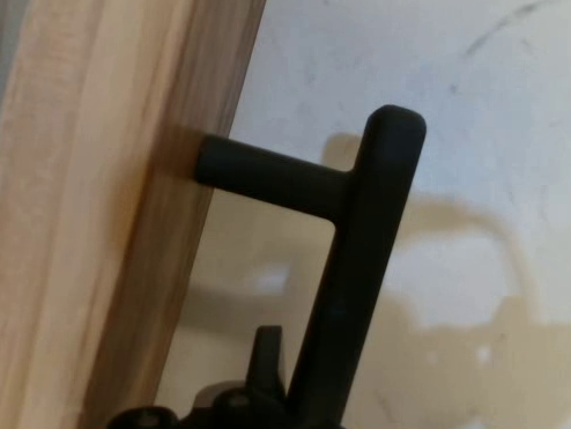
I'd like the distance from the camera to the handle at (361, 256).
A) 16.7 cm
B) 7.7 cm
A)

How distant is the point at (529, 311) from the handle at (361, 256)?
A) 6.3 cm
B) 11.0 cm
B)

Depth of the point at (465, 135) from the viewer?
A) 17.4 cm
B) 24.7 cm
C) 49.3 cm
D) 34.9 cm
B)

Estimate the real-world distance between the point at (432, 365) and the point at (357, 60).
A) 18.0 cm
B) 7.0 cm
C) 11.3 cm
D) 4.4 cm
C)

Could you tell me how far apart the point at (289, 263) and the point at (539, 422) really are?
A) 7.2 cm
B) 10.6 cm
B)

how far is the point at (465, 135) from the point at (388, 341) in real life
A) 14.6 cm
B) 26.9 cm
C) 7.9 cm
C)

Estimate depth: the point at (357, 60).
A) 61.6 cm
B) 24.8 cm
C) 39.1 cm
B)

